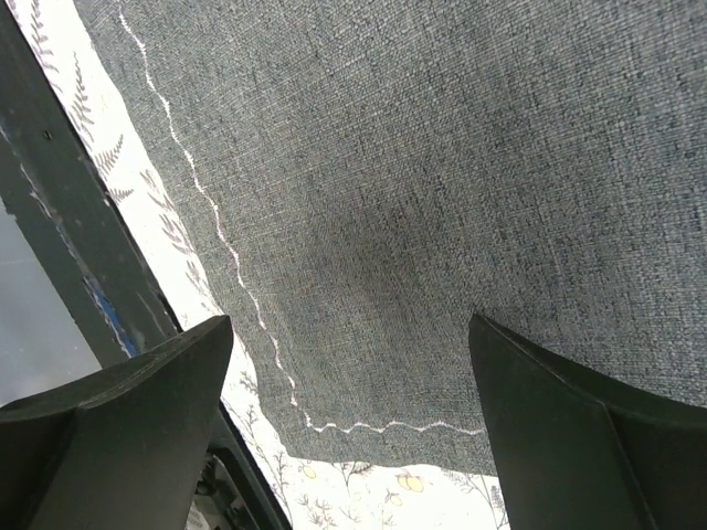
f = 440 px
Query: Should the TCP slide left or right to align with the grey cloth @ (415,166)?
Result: right
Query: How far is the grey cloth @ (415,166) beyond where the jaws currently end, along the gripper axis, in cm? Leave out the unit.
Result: 3.3
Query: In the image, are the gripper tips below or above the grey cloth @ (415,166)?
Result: below
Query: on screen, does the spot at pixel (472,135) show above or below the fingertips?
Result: above
